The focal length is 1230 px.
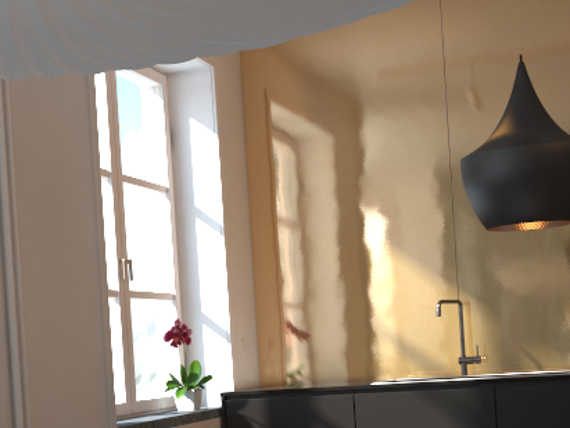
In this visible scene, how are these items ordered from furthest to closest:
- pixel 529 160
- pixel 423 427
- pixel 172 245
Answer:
pixel 172 245, pixel 423 427, pixel 529 160

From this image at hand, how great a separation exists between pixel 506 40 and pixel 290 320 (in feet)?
5.71

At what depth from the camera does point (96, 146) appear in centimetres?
475

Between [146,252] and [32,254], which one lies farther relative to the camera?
[146,252]

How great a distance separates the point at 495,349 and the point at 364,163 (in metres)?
1.16

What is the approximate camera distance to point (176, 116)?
20.5 ft

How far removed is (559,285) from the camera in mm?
6111

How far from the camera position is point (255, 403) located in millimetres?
5754

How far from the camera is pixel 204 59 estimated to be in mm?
6075

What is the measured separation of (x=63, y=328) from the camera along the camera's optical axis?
4332mm

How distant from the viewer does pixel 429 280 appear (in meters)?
6.29

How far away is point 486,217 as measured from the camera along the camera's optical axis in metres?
3.95

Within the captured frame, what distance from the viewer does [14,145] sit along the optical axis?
13.6ft

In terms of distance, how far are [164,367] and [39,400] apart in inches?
794

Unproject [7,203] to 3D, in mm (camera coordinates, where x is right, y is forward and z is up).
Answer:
(-903, 3968, 38)

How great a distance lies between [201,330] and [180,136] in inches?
38.3

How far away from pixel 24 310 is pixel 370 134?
9.37 feet

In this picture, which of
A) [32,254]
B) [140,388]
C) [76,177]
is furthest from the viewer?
[140,388]

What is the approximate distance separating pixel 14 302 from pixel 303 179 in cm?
280

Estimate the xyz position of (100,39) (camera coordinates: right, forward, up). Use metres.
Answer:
(-0.22, 1.47, 0.20)

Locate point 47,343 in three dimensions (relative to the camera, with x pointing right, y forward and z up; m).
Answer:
(-0.82, 4.21, -0.45)

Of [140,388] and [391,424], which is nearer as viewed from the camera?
[391,424]
